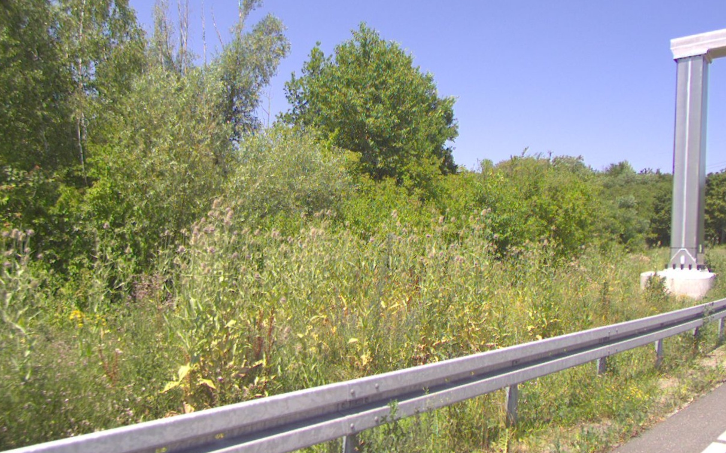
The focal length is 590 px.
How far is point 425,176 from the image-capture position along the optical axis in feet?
69.9

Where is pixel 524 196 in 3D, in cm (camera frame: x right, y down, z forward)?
(609, -106, 2395)

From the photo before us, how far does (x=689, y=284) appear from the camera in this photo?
1777 centimetres

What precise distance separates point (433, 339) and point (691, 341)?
452 centimetres

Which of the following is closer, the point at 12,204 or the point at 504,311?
the point at 504,311

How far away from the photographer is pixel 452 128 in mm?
34319

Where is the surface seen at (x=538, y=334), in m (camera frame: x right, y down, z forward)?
(2.59, 1.57, 9.32)

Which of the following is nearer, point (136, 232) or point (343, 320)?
point (343, 320)

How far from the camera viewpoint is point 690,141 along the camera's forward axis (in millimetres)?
19807

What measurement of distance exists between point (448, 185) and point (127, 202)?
43.7 feet

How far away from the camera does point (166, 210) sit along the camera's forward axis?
33.5 feet

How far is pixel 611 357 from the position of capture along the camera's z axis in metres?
8.44

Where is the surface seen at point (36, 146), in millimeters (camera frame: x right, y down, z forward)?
(-7497, -1795, 12838)

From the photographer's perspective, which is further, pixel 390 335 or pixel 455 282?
pixel 455 282

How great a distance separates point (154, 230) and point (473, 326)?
584 cm

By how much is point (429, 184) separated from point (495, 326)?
14123 mm

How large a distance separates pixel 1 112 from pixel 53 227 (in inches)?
109

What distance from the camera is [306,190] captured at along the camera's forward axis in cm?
1578

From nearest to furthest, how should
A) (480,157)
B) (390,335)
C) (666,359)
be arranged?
(390,335) → (666,359) → (480,157)

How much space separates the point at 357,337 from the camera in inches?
295

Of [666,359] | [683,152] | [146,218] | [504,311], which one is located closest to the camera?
[666,359]

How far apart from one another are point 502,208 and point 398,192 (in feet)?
12.5

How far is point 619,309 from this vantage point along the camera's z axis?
1245 centimetres
